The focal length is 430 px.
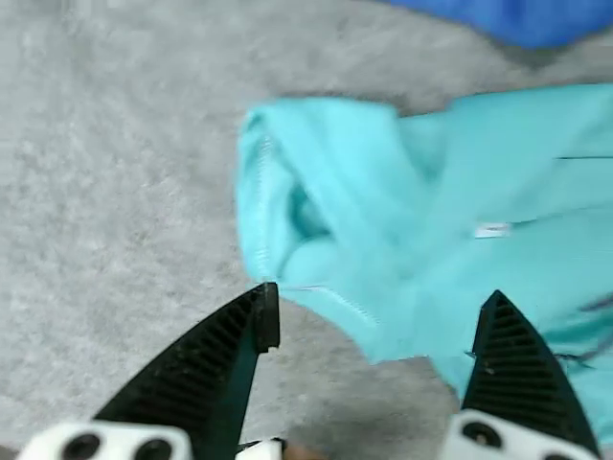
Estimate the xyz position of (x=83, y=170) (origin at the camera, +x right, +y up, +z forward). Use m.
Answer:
(-0.109, 0.029, 0.226)

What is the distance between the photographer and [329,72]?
20.8cm

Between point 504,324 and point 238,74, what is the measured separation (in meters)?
0.162

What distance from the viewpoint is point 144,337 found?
261 mm

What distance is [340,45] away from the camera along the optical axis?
0.669ft

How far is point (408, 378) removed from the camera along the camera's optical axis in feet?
0.868

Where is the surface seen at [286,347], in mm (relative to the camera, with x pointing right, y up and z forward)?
(-5, -73, 260)

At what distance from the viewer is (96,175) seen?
0.227m

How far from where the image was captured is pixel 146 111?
8.49 inches

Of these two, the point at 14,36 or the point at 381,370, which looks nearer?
the point at 14,36

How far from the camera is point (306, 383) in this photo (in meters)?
0.268

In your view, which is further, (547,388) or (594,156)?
(594,156)

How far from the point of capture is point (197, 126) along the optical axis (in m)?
0.218

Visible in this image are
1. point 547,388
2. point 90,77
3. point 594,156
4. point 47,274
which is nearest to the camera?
point 547,388

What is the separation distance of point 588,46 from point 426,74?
0.075 m

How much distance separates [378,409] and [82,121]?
235mm

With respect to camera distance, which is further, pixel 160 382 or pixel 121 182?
pixel 121 182

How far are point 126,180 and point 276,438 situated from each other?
0.606 feet

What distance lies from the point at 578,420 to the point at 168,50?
20.6cm

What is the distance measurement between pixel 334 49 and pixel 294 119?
3.8 centimetres

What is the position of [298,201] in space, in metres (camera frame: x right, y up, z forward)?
(0.002, 0.012, 0.217)

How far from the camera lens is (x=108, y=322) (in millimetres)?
258

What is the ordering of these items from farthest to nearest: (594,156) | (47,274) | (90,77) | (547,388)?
(47,274)
(90,77)
(594,156)
(547,388)
